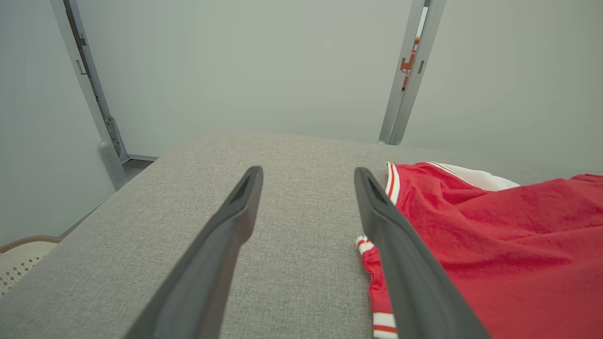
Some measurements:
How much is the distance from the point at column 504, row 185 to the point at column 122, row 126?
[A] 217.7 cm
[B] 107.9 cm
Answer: B
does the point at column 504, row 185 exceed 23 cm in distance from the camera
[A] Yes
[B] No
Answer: A
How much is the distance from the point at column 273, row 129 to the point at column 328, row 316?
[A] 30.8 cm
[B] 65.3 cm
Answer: B
